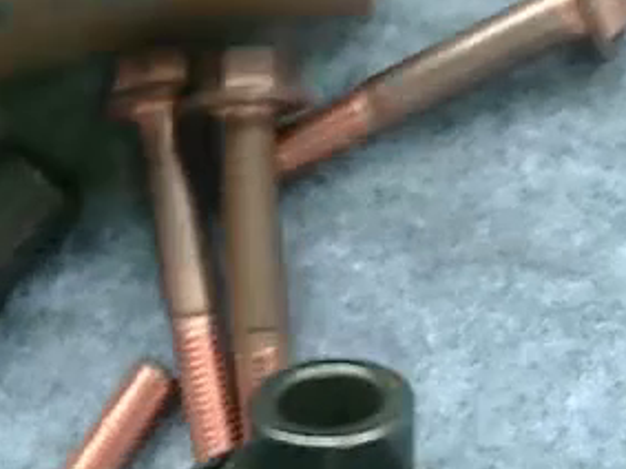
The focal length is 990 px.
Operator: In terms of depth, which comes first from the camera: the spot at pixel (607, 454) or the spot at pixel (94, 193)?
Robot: the spot at pixel (607, 454)
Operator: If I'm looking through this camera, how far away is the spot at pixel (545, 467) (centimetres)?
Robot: roughly 16.1 centimeters
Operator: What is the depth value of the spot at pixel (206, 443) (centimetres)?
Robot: roughly 17.0 centimeters
